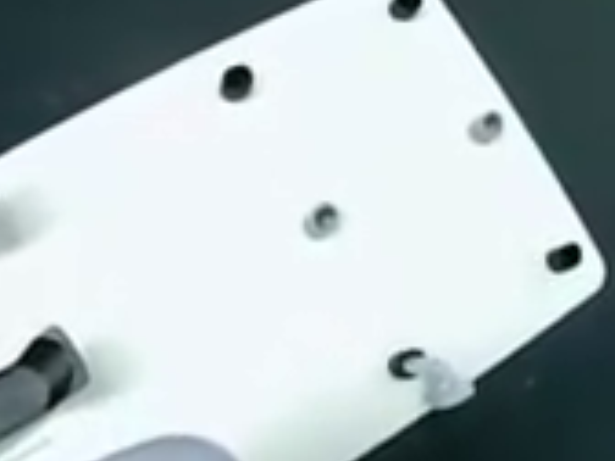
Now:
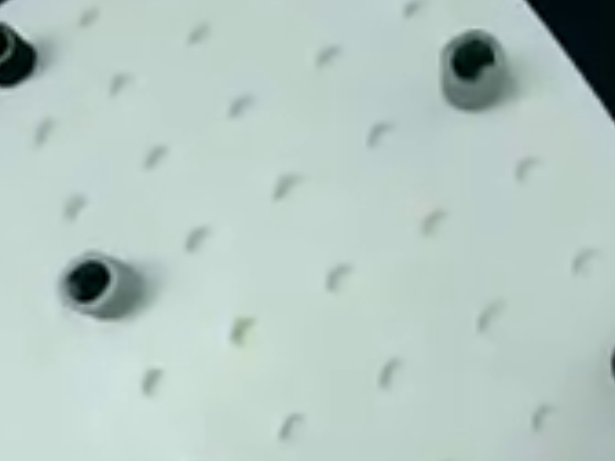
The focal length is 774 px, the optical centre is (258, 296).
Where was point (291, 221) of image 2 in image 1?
[413, 191]
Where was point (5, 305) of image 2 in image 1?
[259, 230]
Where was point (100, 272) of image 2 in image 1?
[332, 212]
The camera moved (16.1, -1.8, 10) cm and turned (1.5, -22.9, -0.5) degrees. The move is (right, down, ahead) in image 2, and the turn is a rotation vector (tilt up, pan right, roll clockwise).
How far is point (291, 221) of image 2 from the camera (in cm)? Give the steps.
In image 1: (413, 191)
Lens distortion: small
Without the rotation = (413, 191) rotated by (-1.5, 22.9, 0.5) degrees = (784, 197)
Disparity in x = 784 − 291 = 493 px
Pixels from centre = 784 − 258 = 526 px
Depth = (focal length × move right − pixels from centre × move ahead) ÷ disparity = (774 × 16.1 − 526 × 10) ÷ 493 = (12461.4 − 5260) ÷ 493 = 7201.4 ÷ 493 = 14.6 cm
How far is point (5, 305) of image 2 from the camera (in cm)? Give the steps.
In image 1: (259, 230)
Lens distortion: too large to triangulate
Estimated depth ≈ 15.5 cm
